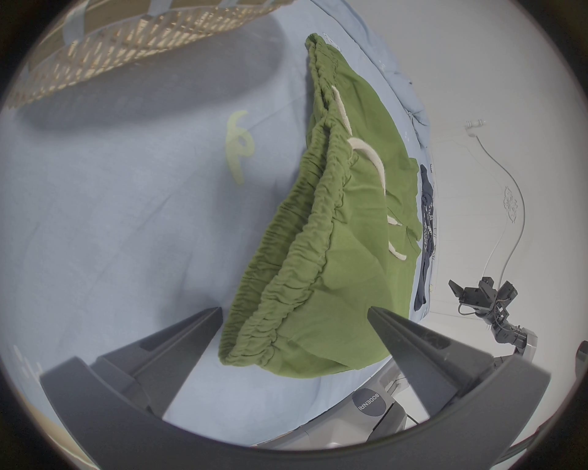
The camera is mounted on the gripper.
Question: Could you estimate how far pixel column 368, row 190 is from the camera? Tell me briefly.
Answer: About 121 millimetres.

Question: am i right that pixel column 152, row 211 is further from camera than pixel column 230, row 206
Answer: no

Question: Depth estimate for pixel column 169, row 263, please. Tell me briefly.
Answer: I'd estimate 72 millimetres.

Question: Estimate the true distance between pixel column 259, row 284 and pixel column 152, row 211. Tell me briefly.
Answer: About 73 millimetres, straight-line.

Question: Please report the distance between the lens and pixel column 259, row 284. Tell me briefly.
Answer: Looks like 91 millimetres.

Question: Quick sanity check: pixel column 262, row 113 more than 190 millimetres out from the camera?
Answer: no

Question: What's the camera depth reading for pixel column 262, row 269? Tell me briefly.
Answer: Roughly 93 millimetres from the viewpoint.

